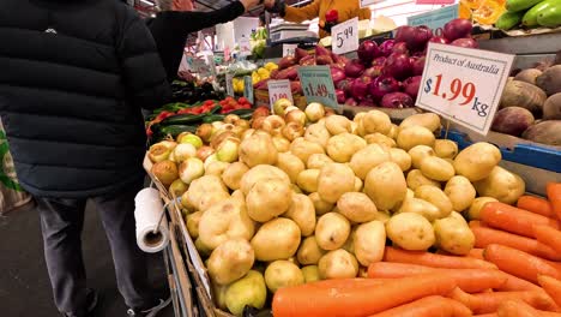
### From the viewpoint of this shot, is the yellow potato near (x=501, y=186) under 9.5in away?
No.

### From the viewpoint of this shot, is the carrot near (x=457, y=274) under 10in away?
No.

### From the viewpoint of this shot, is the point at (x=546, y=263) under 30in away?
Yes.

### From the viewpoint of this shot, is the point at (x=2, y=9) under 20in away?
No.

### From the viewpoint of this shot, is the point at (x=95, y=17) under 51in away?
Yes.

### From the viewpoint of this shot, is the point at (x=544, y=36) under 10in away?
No.

